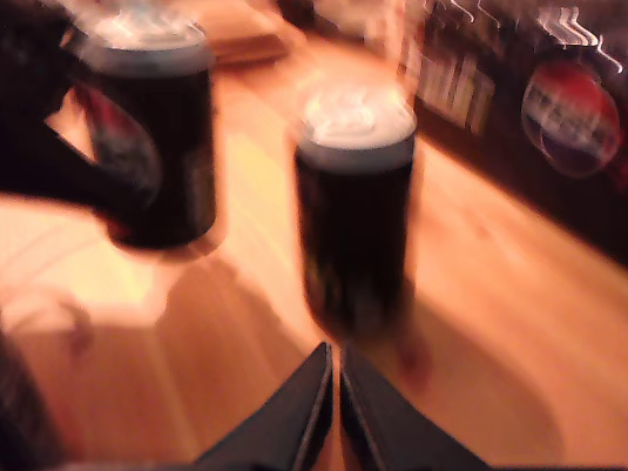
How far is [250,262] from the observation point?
1.119ft

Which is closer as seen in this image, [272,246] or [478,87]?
[272,246]

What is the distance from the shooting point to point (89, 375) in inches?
10.68

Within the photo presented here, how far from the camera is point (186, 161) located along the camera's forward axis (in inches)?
10.58

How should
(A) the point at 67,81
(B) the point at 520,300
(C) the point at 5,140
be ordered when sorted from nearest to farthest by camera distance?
(C) the point at 5,140 → (A) the point at 67,81 → (B) the point at 520,300

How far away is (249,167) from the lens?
1.451 ft

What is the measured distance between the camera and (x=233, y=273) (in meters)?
0.334

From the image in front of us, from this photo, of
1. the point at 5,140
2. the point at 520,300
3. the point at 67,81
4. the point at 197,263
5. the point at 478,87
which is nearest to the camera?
the point at 5,140

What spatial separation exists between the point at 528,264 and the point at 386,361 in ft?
0.406

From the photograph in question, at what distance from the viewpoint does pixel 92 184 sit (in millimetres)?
259

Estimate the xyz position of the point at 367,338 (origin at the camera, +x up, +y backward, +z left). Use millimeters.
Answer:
(-56, -286, -29)

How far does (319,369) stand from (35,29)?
0.247 metres

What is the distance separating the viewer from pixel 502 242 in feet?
1.154

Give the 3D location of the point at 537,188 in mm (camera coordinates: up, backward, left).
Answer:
(33, -368, -155)

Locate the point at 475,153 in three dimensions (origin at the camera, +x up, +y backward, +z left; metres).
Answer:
(0.064, -0.415, -0.127)

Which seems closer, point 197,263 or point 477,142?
point 197,263

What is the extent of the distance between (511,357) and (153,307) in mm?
201

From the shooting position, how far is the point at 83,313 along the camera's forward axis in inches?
12.15

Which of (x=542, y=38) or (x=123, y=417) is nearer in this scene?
(x=123, y=417)

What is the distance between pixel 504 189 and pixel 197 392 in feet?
0.873

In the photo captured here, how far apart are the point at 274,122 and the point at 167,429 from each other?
1.094 feet

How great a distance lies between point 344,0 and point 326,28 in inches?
4.00

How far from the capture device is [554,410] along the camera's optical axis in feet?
0.809
